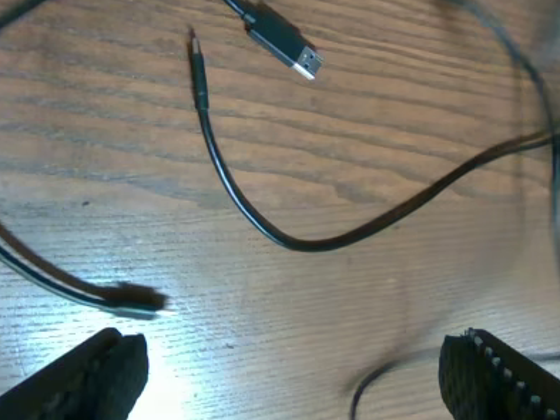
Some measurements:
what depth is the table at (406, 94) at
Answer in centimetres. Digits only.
27.1

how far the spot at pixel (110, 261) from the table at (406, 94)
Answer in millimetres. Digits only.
188

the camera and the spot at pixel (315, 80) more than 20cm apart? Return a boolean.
true

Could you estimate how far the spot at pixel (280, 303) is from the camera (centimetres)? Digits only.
27.1

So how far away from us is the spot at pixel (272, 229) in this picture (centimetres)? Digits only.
25.6

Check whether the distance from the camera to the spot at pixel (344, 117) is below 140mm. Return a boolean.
false

